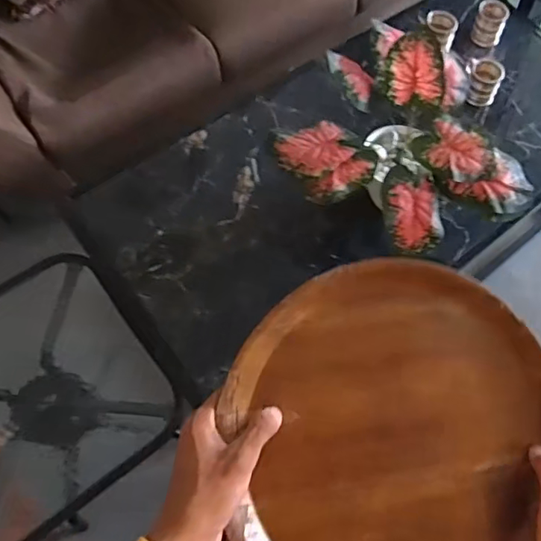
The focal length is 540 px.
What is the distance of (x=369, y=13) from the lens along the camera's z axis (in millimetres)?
1570

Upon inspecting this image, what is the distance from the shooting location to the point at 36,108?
138.2cm

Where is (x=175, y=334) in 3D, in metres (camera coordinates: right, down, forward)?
(-0.168, 0.117, 1.068)

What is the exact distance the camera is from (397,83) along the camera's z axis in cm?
87.8

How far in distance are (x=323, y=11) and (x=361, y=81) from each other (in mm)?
716

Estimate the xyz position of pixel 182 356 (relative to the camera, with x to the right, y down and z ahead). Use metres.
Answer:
(-0.154, 0.156, 1.056)

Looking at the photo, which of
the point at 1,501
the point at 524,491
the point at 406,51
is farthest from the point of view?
the point at 1,501

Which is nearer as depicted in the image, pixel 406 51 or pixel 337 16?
pixel 406 51

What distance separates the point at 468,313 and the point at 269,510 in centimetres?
23.1

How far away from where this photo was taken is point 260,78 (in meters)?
1.53

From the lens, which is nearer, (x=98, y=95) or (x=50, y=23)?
(x=98, y=95)

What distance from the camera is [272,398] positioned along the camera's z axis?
0.46 metres

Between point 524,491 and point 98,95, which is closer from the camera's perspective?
point 524,491

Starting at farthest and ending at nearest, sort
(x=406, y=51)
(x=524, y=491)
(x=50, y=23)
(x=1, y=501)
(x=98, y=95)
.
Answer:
(x=50, y=23), (x=98, y=95), (x=1, y=501), (x=406, y=51), (x=524, y=491)

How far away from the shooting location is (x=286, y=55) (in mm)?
1560

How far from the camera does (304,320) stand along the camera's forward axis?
0.47m

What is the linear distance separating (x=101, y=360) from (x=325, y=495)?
3.280ft

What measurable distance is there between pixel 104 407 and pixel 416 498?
86.3cm

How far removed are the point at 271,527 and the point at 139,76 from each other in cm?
127.3

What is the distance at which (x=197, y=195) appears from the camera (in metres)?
1.17

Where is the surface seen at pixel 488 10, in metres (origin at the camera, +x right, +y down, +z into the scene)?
(0.549, -0.657, 1.250)

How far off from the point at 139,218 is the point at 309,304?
0.82 metres

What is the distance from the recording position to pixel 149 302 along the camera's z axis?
109.6cm
